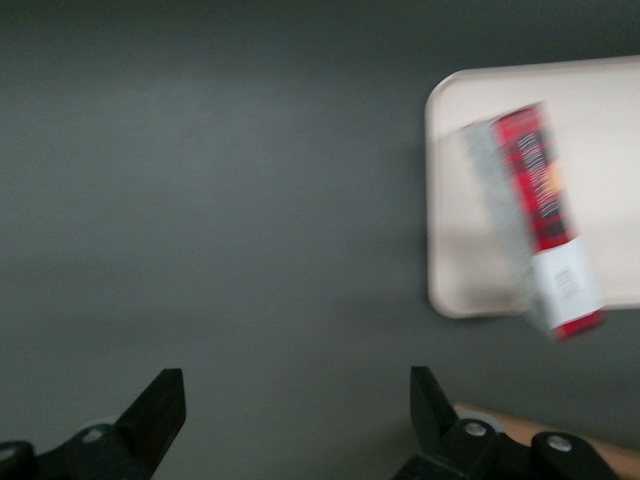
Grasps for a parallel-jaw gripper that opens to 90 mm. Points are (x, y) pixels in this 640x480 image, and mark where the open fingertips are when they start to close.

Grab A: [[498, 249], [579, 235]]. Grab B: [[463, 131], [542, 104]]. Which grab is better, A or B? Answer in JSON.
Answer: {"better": "A", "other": "off_balance"}

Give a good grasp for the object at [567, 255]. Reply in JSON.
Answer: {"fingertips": [[485, 236], [577, 212]]}

